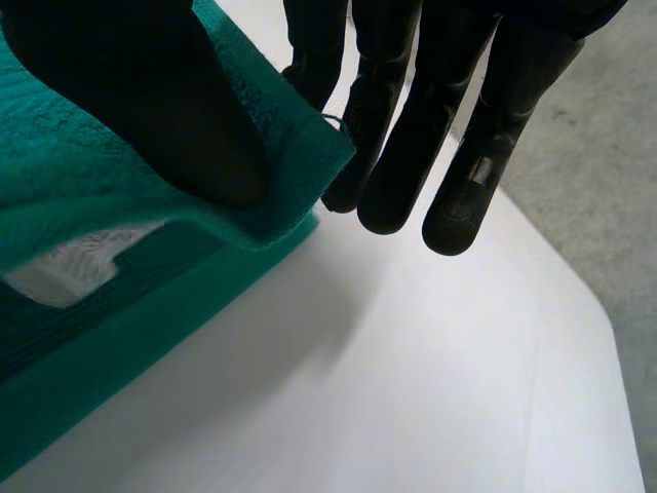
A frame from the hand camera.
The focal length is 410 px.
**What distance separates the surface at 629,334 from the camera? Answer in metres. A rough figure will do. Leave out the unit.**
0.52

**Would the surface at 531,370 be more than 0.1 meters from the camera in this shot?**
yes

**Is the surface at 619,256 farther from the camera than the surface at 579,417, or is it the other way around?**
surface at 619,256

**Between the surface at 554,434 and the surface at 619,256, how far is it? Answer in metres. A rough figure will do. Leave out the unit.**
0.33

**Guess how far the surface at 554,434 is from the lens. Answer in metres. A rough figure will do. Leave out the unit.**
0.27

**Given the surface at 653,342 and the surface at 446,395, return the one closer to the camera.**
surface at 446,395

